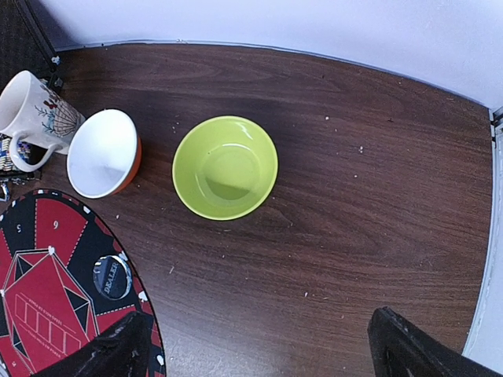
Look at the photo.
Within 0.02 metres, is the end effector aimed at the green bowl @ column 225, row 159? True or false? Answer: False.
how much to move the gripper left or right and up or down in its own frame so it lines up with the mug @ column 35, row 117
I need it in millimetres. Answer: Left 289 millimetres, then up 67 millimetres.
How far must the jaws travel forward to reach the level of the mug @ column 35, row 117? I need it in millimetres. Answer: About 211 millimetres.
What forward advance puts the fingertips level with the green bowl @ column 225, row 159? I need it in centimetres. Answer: About 24.1 centimetres.
